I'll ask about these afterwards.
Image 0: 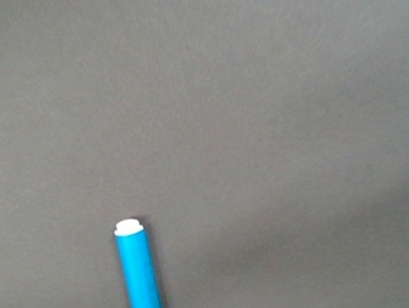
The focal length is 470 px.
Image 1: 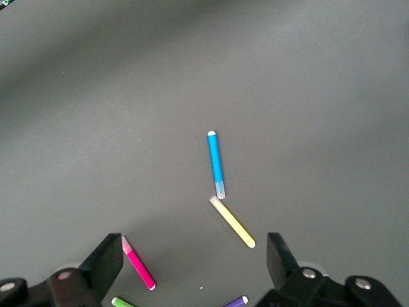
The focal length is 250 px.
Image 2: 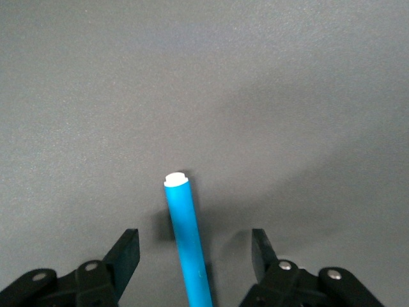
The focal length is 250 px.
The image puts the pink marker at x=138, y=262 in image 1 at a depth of 521 millimetres.
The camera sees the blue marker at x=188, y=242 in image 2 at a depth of 155 millimetres.
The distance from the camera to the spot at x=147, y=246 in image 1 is 521 millimetres.
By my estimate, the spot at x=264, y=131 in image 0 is 254 millimetres from the camera.
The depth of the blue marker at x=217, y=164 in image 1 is 476 millimetres.
